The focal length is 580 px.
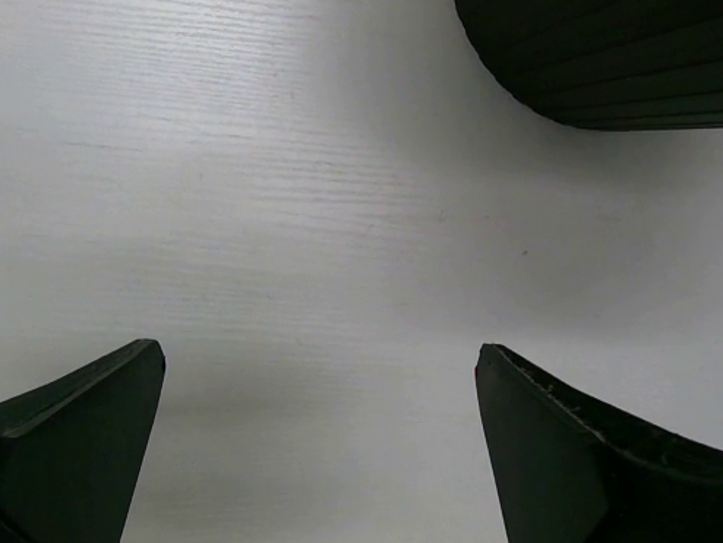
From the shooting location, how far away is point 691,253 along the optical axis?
346 mm

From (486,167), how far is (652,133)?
4.01 inches

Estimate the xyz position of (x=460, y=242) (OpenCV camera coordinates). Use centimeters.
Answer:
(5.1, -1.5, 30.4)

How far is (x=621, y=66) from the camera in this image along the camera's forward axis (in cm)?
21.5

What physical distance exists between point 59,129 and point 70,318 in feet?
0.28

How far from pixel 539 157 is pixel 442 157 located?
55mm

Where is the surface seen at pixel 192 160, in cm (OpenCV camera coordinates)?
(-7.8, -5.1, 26.2)

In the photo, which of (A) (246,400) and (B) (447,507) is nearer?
(A) (246,400)

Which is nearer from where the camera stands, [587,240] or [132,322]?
[132,322]

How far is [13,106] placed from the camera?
0.24 m

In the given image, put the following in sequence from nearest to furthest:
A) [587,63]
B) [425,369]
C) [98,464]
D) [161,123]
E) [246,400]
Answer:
[98,464]
[587,63]
[161,123]
[246,400]
[425,369]

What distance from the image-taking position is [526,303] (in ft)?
1.05

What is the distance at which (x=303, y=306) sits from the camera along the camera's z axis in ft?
0.94

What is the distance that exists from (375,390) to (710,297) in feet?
0.71

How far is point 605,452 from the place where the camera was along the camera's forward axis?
8.1cm

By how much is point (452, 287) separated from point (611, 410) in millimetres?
208

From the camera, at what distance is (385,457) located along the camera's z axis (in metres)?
0.31

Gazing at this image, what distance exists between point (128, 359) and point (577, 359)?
0.905ft

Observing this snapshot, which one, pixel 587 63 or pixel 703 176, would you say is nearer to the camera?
pixel 587 63

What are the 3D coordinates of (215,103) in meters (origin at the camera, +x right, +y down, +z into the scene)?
(-0.067, -0.077, 0.262)

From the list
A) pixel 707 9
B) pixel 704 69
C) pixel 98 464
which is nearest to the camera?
pixel 98 464

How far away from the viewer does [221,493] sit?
11.37 inches

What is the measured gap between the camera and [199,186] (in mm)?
265
